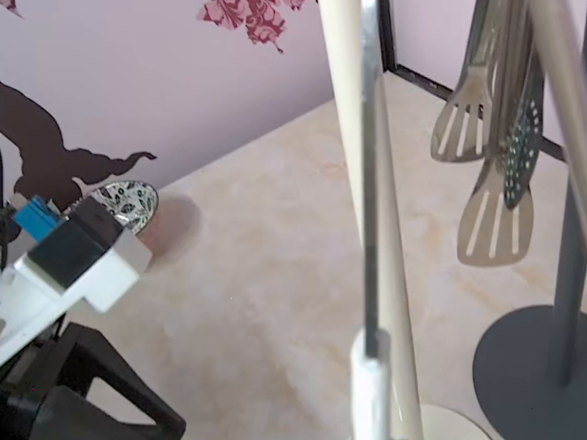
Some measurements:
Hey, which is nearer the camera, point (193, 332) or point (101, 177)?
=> point (193, 332)
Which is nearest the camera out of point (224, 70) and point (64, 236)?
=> point (64, 236)
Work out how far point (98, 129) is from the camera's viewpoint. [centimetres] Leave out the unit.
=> 75.3
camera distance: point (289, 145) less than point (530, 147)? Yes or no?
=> No
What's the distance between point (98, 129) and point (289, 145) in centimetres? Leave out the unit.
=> 24.8
